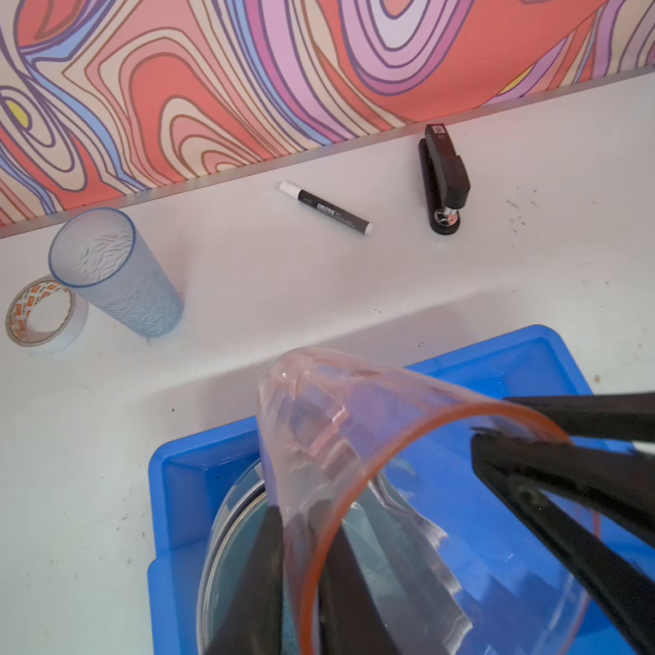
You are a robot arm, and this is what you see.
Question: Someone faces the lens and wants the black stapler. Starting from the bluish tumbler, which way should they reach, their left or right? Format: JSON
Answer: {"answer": "left"}

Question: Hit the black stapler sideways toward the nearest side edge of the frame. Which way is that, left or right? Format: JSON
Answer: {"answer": "right"}

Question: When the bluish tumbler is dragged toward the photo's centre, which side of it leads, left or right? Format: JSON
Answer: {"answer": "right"}

